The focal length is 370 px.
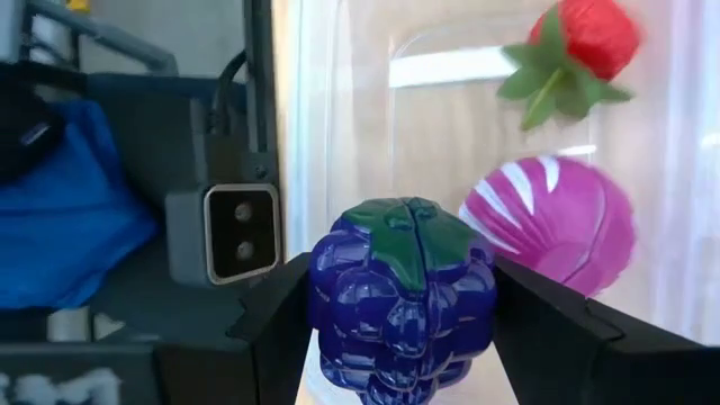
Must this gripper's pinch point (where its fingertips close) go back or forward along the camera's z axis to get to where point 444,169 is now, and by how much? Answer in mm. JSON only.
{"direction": "forward", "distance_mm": 51}

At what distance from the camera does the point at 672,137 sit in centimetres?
12.7

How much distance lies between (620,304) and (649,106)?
0.240 feet

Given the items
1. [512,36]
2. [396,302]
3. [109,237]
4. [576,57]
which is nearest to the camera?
[396,302]

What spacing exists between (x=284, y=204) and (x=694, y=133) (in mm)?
174

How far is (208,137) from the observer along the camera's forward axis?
16.8 cm

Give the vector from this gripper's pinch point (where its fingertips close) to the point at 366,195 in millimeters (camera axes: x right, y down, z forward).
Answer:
(-9, -23, 67)

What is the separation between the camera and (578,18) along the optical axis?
0.111m

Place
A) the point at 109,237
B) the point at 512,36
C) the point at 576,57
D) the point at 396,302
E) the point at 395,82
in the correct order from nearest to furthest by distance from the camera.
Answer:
the point at 396,302 < the point at 576,57 < the point at 512,36 < the point at 395,82 < the point at 109,237

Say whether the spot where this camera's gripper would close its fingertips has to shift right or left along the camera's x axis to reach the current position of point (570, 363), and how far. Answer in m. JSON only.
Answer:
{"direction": "right", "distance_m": 0.027}

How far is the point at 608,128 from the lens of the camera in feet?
0.441

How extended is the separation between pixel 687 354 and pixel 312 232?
0.160 meters

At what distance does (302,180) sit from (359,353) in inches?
4.84

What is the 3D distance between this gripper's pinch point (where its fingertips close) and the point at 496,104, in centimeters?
8.5

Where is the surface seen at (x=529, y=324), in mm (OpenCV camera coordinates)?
(36, 26, 77)

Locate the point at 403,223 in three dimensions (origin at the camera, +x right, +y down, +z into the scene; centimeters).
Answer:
(1.0, 0.5, 8.8)

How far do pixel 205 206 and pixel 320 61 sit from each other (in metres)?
0.090

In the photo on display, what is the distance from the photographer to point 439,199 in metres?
0.162

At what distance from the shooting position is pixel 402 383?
80mm

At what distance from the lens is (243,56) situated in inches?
7.88

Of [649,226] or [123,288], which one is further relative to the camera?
[123,288]

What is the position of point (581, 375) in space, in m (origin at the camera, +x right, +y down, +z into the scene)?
(0.038, 0.029, 0.062)

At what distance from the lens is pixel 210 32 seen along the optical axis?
1160 millimetres

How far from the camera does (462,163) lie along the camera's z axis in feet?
0.515

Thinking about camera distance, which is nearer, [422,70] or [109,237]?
[422,70]

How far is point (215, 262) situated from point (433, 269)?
0.109 meters
